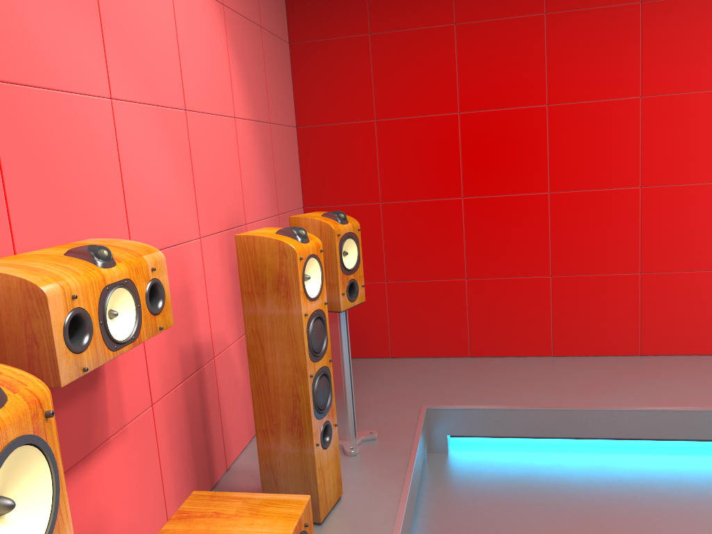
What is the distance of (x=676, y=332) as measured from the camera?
3612mm

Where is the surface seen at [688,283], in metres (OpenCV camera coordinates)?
(1.91, 0.09, 3.55)

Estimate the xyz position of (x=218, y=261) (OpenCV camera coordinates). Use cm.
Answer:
(-59, -3, 263)

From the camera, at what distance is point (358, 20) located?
12.0 ft

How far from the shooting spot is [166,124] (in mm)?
2233

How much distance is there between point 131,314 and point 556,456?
2.31 meters

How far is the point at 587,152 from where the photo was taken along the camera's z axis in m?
3.53

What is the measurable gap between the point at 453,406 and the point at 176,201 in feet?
5.64

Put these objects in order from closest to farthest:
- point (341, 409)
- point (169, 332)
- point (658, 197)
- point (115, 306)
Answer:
1. point (115, 306)
2. point (169, 332)
3. point (341, 409)
4. point (658, 197)

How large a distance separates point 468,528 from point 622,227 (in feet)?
6.51

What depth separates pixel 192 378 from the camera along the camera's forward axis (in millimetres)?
2357

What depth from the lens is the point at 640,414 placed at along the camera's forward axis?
294 cm

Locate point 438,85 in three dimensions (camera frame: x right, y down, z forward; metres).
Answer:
(0.48, -1.07, 3.63)

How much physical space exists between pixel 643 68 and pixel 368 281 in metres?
1.99

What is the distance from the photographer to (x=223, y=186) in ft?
8.89

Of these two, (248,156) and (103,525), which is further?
(248,156)

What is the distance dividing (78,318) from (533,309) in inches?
115

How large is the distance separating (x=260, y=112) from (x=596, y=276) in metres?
2.15

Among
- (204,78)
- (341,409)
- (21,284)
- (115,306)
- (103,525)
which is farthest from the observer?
(341,409)

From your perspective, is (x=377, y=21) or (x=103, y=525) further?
(x=377, y=21)

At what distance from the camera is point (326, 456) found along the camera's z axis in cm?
222

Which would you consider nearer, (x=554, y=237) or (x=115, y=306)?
(x=115, y=306)

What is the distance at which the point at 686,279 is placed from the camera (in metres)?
3.55
